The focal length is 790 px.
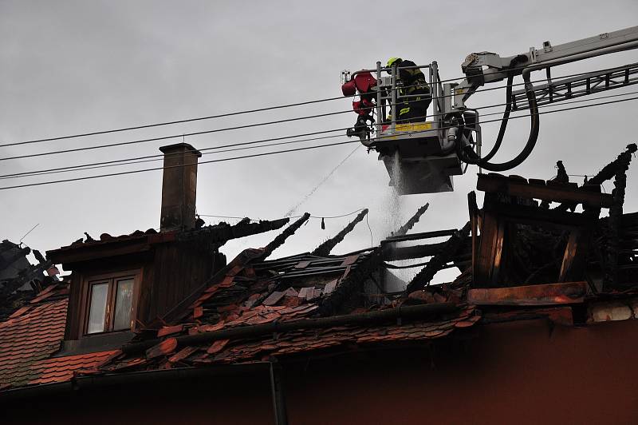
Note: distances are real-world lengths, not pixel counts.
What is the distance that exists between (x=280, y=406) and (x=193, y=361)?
1.42 metres

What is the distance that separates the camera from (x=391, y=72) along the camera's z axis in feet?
49.9

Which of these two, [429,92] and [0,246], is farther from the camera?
[0,246]

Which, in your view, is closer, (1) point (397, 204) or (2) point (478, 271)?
(2) point (478, 271)

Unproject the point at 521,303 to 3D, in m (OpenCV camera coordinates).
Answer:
(2.43, 1.08, 9.45)

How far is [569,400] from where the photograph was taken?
9031 mm

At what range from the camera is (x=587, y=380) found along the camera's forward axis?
9.02m

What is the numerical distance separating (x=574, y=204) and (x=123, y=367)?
21.5 ft

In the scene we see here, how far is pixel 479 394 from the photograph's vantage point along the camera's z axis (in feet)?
31.2

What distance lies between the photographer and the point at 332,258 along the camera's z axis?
49.8 feet

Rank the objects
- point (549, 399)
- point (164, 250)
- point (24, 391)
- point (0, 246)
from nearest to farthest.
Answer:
point (549, 399) < point (24, 391) < point (164, 250) < point (0, 246)

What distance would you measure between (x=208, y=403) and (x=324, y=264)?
4224mm

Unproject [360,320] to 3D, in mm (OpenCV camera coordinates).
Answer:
(522, 1374, 10055)

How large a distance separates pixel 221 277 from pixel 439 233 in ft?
13.9

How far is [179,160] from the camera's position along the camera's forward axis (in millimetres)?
16109

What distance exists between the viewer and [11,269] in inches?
984

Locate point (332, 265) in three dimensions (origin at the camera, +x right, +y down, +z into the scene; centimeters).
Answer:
(26, 97, 1452)

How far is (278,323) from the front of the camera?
10656 millimetres

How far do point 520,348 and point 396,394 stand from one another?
1.65 m

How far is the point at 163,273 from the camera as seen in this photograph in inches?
548

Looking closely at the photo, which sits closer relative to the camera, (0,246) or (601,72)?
(601,72)

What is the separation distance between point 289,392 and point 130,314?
4233 mm

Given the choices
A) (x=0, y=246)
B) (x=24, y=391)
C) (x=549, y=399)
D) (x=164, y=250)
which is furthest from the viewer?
(x=0, y=246)
